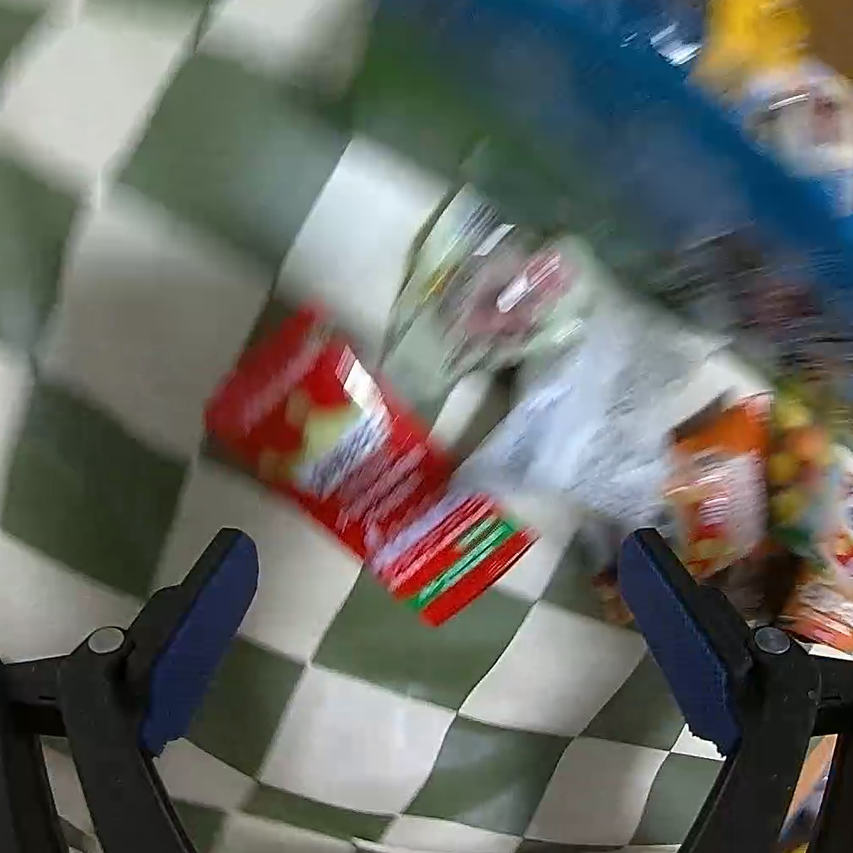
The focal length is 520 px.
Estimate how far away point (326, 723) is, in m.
0.20
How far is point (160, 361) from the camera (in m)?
0.17
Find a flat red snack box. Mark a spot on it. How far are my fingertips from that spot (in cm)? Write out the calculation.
Where the fingertips would meet: at (434, 523), depth: about 13.1 cm
Flat red snack box: at (366, 476), depth: about 18.6 cm
Ahead = object depth - fingertip depth = 18.6 - 13.1 = 5.5 cm
Right of the fingertips: about -2.5 cm
Down from the fingertips: about -0.3 cm
Straight-line distance = sqrt(ahead^2 + right^2 + down^2) = sqrt(5.5^2 + (-2.5)^2 + (-0.3)^2) = 6.0 cm
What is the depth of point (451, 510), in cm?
19.4
